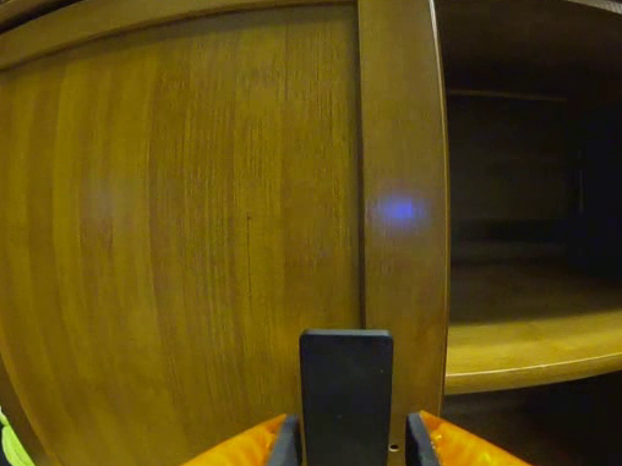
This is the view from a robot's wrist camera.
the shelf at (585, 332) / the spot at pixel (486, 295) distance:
0.113 m
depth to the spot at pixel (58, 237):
0.168 m
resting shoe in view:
No
